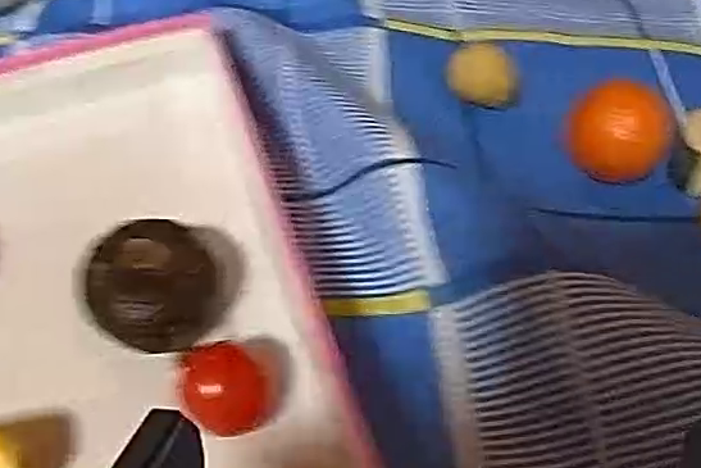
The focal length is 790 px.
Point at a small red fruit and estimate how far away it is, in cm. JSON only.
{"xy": [222, 381], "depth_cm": 19.6}
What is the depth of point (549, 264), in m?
0.234
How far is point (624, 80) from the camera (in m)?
0.286
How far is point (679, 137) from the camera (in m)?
0.294
